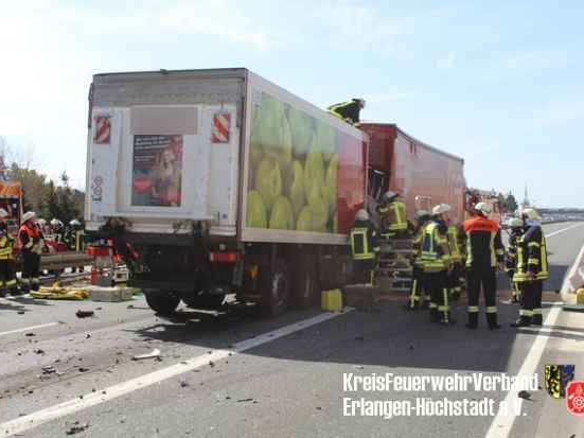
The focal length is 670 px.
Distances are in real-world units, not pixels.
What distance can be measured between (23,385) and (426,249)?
20.4 ft

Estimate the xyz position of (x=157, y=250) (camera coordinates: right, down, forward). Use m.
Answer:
(-1.90, 0.45, 9.50)

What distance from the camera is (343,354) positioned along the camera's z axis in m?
7.48

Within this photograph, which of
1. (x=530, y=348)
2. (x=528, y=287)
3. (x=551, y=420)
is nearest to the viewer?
(x=551, y=420)

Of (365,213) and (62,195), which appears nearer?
(365,213)

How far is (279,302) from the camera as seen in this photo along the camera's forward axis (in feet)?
33.5

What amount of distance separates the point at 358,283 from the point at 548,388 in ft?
25.6

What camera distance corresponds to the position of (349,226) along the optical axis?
13.1 meters

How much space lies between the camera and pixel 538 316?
974cm

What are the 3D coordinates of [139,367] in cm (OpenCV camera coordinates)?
(-152, 148, 670)

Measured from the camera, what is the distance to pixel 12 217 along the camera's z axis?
20.1 m

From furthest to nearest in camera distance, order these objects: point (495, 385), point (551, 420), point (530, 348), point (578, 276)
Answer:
point (578, 276) → point (530, 348) → point (495, 385) → point (551, 420)

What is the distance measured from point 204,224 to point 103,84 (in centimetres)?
254

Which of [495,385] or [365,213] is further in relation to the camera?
[365,213]

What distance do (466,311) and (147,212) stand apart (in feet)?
18.9

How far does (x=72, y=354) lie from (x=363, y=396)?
3321 millimetres

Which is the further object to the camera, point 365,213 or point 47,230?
point 47,230

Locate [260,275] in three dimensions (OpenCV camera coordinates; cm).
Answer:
(-46, 81, 975)

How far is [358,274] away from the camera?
542 inches

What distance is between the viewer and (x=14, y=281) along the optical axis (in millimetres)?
13211

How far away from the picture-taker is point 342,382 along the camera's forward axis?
6.25 meters

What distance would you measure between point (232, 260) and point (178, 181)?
1.28 metres

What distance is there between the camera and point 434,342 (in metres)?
8.39
